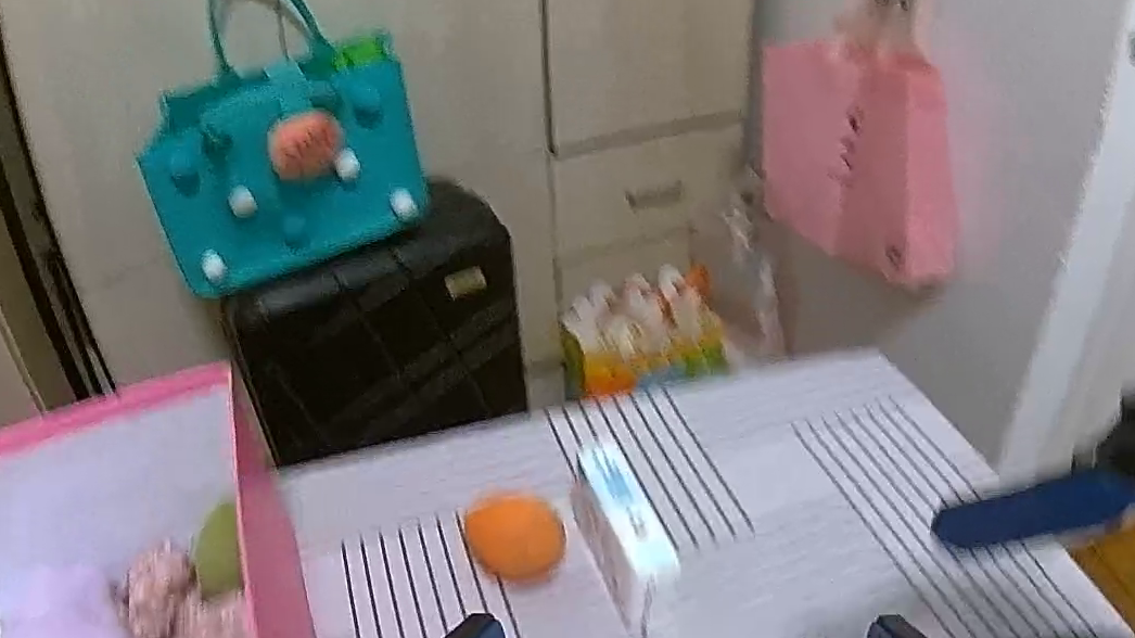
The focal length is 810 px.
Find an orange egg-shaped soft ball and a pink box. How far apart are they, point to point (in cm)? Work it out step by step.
Orange egg-shaped soft ball: pixel (517, 537), depth ≈ 35.1 cm
Pink box: pixel (101, 479), depth ≈ 29.6 cm
Gap across the image ≈ 19.0 cm
Depth gap = 35.1 - 29.6 = 5.5 cm
Straight-line distance = √(gap across the image² + depth gap²) = √(19.0² + 5.5²) = 19.8 cm
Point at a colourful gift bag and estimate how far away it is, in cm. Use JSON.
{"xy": [854, 111], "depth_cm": 92.8}
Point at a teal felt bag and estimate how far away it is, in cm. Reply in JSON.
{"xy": [276, 169], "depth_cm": 71.4}
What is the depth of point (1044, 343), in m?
0.853
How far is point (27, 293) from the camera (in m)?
0.928
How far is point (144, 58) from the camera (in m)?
0.721
